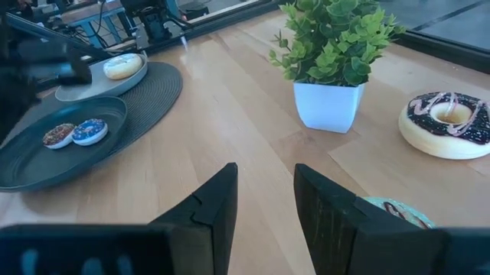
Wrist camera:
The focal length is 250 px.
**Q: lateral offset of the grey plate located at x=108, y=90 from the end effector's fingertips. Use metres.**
Left by 0.26 meters.

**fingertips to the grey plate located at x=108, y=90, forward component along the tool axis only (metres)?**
0.36 meters.

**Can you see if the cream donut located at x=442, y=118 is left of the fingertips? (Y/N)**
N.

